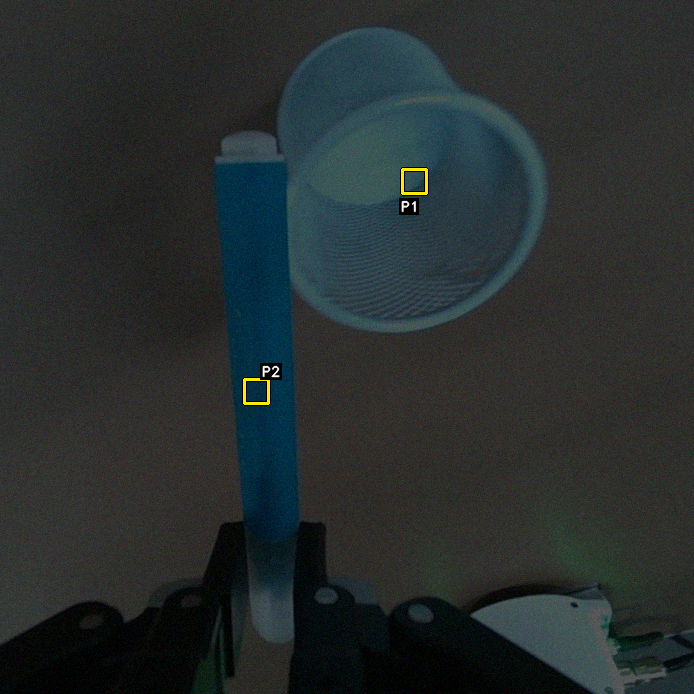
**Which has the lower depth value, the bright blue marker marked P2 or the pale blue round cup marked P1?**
The bright blue marker marked P2 and the pale blue round cup marked P1 differ in depth, and the closer of them is the bright blue marker.

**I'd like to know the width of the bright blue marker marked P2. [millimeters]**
A gripper closing on the bright blue marker marked P2 needs an opening of about 15 mm.

